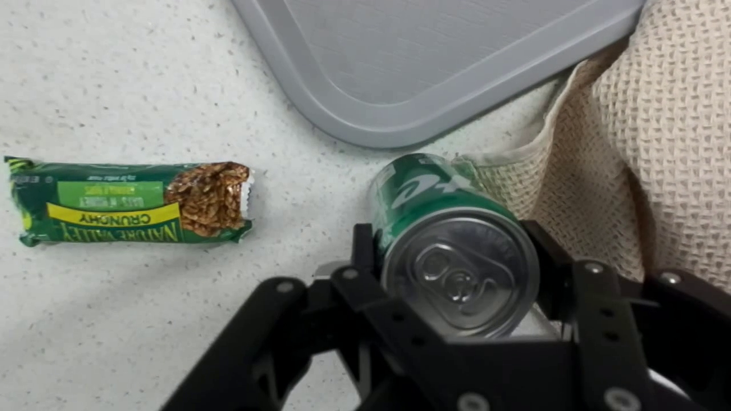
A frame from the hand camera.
1. With a horizontal ruler's zero at the left edge of the photo, which has the larger reading, the granola bar located at <132, 203> or the green can located at <457, 251>?
Options: the granola bar | the green can
the green can
2. Would shifting the green can located at <457, 251> a little to the right in the picture bring it closer to the granola bar located at <132, 203> there?
Options: yes | no
no
3. If the camera pans left, will the tan cloth located at <667, 142> drift toward the middle of the frame?
Options: no | yes
no
4. Would the green can located at <457, 251> need a longer hook than the granola bar located at <132, 203> to pull it in to the camera?
Options: no | yes
no
